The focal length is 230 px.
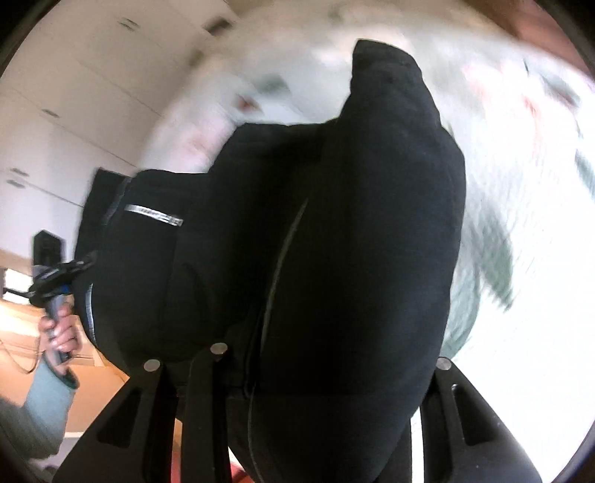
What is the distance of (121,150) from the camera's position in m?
0.928

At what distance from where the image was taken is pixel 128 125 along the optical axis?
0.933m

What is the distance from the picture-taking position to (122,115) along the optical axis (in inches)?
34.18

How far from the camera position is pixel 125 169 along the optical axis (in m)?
0.989

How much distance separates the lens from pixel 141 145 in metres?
1.055

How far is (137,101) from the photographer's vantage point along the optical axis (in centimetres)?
93.3

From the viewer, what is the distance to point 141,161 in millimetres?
1088

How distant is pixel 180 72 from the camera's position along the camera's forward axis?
1160mm

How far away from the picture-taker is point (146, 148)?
3.602 feet
